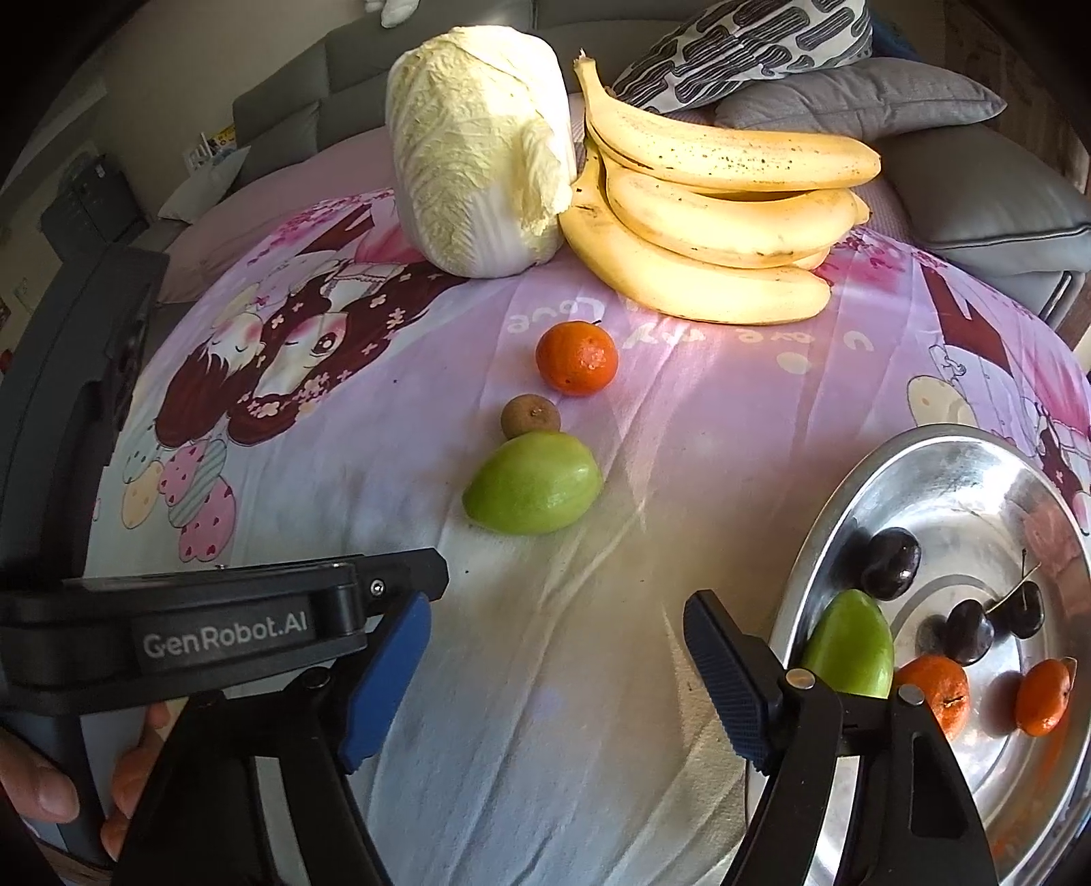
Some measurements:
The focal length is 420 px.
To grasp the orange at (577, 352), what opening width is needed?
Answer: 3.8 centimetres
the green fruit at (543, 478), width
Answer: 4.7 centimetres
